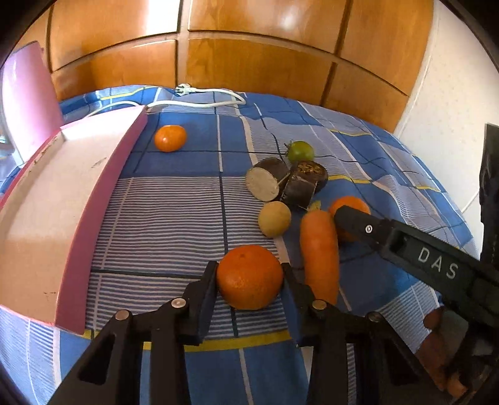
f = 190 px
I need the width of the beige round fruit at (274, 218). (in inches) 1.0 inches
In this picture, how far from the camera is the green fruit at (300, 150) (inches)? 8.1 inches
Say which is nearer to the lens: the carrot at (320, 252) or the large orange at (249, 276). the large orange
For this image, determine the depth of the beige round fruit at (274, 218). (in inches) 5.5 inches
